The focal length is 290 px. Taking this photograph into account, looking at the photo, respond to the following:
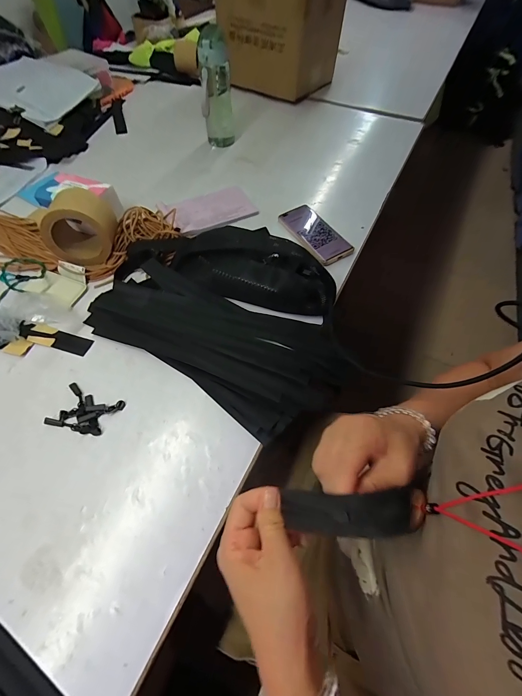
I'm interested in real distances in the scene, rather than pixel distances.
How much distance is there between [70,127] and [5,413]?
0.763 metres

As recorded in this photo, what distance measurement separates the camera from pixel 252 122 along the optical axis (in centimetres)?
102.1

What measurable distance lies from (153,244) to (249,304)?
0.207m

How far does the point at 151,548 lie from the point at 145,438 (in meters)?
0.127

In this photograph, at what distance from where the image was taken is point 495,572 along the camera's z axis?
0.179 meters

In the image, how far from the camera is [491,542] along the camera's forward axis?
189 millimetres

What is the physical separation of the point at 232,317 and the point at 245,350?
0.230 feet

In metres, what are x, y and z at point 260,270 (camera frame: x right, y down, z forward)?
(-0.001, -0.129, 0.488)

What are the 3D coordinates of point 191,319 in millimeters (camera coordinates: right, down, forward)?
(-113, -47, 478)

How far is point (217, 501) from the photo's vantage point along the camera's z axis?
0.358 m

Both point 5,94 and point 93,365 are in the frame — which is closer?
point 93,365

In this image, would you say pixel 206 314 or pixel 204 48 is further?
pixel 204 48

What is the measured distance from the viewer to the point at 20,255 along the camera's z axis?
0.555 m

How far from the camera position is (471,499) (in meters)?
0.212

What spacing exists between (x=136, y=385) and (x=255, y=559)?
289 mm

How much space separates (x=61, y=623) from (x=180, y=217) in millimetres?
625

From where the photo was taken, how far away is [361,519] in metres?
0.222

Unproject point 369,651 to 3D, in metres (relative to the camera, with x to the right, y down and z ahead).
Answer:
(0.113, 0.316, 0.304)

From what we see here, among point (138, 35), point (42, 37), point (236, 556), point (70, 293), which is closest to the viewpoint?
point (236, 556)

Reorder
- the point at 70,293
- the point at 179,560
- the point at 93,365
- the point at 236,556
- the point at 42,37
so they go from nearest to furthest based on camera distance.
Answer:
the point at 236,556 < the point at 179,560 < the point at 93,365 < the point at 70,293 < the point at 42,37

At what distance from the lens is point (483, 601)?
0.577 feet

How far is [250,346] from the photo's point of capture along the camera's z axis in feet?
1.491

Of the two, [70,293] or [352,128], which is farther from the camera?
[352,128]
